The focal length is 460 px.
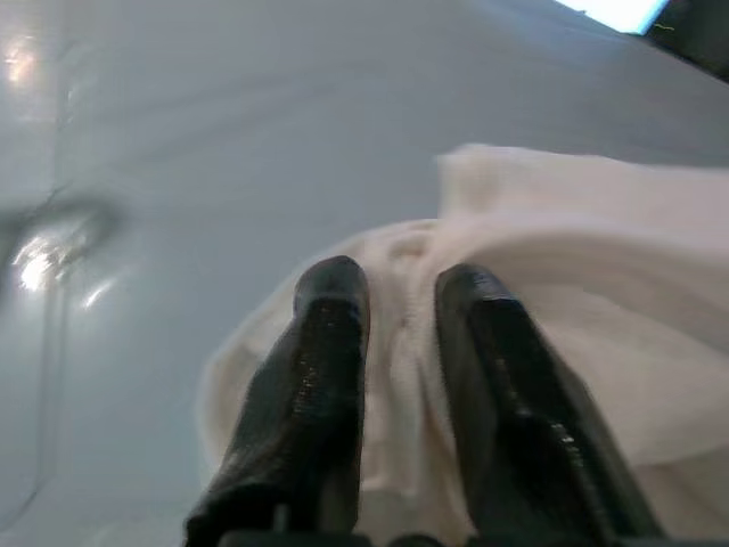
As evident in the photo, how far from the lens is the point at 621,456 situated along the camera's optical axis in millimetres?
64

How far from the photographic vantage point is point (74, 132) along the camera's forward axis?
213 mm

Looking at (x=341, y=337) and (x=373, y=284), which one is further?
(x=373, y=284)

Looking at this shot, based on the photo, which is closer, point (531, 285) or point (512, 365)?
point (512, 365)

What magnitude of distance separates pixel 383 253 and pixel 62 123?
0.621 feet

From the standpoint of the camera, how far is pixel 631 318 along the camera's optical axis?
95 millimetres

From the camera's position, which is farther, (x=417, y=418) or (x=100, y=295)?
(x=100, y=295)

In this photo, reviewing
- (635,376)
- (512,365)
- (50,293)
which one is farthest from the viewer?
(50,293)

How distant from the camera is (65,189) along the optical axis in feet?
0.622

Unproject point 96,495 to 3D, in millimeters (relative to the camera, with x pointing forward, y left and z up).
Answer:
(120, 68, -58)

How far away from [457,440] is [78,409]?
11.3 centimetres

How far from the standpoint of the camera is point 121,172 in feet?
0.668

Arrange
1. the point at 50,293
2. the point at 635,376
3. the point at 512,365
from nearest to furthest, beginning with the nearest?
the point at 512,365, the point at 635,376, the point at 50,293

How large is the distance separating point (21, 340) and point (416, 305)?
12.6 centimetres

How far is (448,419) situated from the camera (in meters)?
0.083

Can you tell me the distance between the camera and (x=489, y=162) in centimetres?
12.4

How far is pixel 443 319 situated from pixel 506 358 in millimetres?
22

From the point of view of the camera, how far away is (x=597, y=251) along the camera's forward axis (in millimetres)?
95

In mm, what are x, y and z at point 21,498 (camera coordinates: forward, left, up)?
(117, 85, -57)

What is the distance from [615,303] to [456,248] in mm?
34

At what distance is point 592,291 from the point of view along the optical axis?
9.7 cm

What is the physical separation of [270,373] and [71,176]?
0.177m

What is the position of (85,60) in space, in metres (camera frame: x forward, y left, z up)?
(0.254, 0.150, 0.112)
